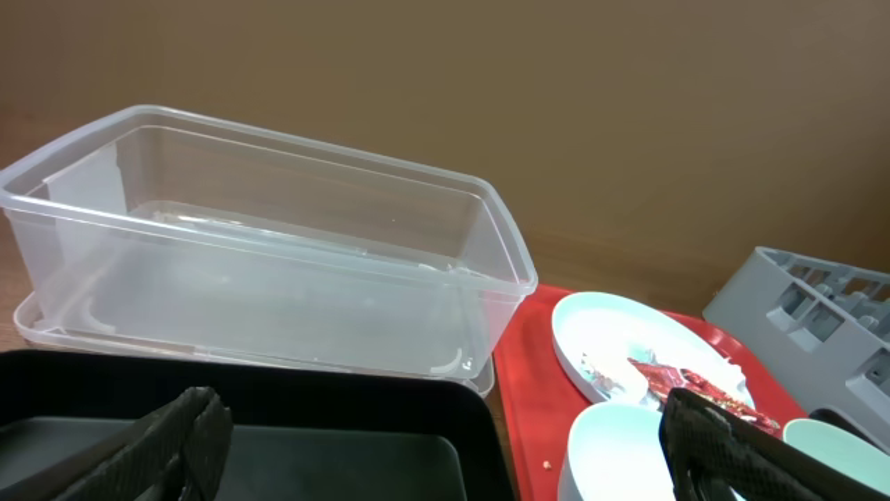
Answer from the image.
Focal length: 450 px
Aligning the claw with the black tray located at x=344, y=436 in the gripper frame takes 2.4in to the left and 5.9in down.
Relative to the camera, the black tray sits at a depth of 10.8in.
